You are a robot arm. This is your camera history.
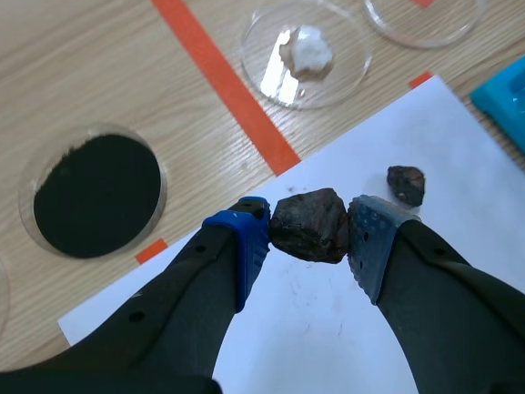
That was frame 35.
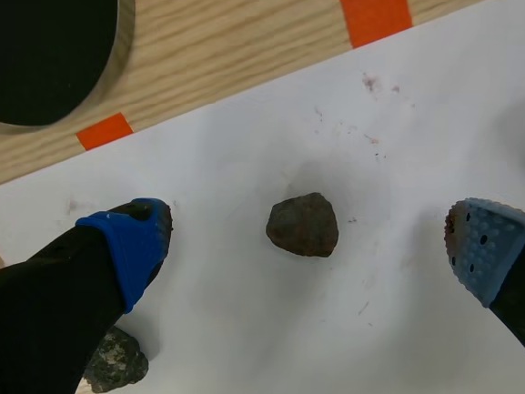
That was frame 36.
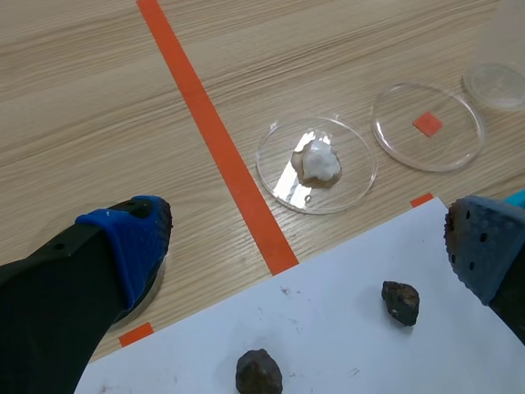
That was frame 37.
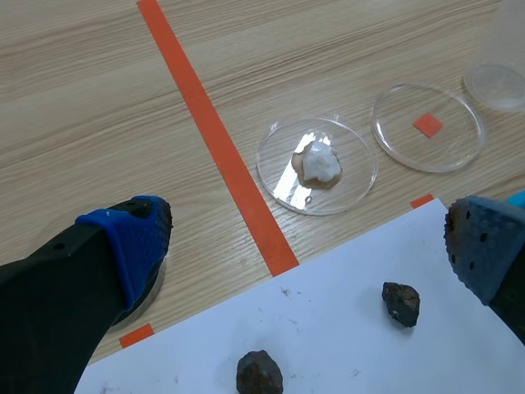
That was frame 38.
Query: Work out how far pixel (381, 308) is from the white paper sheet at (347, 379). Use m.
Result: 0.049 m
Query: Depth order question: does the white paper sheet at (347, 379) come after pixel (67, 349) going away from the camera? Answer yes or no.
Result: yes
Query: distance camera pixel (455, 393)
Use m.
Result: 0.198 m
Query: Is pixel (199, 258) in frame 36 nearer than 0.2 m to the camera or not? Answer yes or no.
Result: yes
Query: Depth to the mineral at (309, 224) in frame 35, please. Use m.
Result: 0.121 m
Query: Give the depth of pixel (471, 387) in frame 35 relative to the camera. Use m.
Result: 0.071 m
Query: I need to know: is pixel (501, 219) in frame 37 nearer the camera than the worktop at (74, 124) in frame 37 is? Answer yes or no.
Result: yes
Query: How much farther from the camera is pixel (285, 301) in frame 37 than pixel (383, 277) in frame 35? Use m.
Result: 0.114 m
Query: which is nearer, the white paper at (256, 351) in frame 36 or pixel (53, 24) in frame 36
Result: pixel (53, 24) in frame 36
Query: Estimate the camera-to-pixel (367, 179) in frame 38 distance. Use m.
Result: 0.271 m
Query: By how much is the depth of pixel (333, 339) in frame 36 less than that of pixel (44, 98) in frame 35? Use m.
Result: 0.100 m
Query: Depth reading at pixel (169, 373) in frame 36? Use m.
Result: 0.168 m
